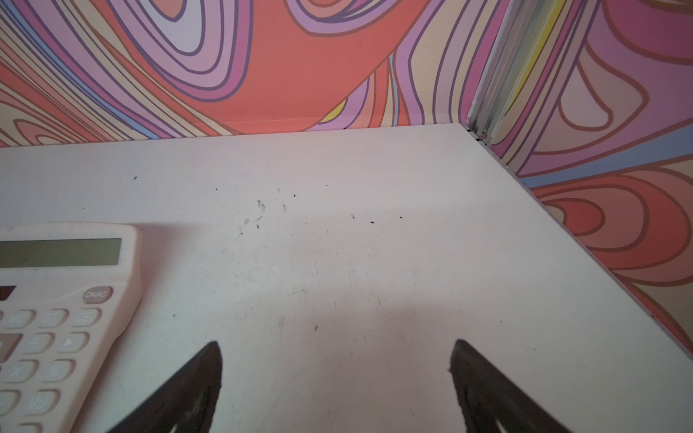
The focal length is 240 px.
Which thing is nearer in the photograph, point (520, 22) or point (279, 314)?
point (279, 314)

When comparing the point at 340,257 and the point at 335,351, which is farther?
the point at 340,257

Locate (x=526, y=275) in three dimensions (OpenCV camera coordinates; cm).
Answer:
(16.2, 4.6, 20.1)

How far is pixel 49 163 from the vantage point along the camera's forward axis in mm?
319

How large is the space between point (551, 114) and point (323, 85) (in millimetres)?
307

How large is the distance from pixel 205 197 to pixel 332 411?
9.09 inches

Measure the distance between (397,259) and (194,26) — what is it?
0.37 m

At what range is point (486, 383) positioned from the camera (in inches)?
2.85

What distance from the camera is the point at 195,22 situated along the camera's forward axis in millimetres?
313

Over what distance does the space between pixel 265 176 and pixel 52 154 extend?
309 millimetres

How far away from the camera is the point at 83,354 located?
144 millimetres

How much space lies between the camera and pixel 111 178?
29.8 centimetres

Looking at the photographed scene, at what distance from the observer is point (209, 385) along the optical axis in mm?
84

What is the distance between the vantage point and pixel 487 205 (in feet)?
0.85

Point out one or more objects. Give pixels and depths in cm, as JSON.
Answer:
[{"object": "calculator", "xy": [63, 300], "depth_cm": 16.2}]

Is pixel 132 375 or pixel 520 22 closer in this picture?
pixel 132 375

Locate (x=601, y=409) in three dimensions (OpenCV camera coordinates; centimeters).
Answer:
(15.7, 10.6, 14.2)

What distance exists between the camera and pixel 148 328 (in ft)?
0.57
